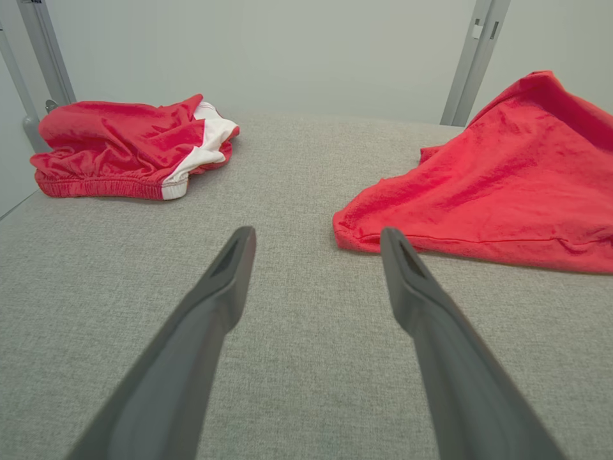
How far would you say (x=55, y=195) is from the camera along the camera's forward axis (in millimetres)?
276

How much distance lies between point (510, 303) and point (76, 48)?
87.0 centimetres

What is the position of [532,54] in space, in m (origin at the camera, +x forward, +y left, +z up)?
(0.614, -0.463, 0.359)

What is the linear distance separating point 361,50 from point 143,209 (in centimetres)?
54.3

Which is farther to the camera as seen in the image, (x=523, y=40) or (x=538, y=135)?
(x=523, y=40)

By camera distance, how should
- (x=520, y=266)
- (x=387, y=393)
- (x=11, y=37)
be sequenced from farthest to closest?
1. (x=11, y=37)
2. (x=520, y=266)
3. (x=387, y=393)

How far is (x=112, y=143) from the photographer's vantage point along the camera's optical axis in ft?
0.888

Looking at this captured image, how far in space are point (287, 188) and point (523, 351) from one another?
0.212m

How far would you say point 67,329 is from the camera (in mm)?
182

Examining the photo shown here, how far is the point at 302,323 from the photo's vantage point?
0.638 feet

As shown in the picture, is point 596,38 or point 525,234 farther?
point 596,38

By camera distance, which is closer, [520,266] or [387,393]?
[387,393]

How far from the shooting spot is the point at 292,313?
0.650ft

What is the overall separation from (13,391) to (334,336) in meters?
0.173

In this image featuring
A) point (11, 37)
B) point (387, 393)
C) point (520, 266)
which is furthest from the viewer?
point (11, 37)

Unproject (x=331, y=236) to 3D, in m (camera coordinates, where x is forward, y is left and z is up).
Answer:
(0.247, -0.019, -0.005)

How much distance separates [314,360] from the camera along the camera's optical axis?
0.588 feet

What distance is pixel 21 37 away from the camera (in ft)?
1.984

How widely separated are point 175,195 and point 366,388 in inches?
8.15

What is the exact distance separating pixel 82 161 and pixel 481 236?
1.124 feet

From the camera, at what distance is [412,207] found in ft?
0.841

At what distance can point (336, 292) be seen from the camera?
0.211 metres

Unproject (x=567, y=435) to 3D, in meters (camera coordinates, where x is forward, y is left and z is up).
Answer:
(0.153, -0.131, -0.103)
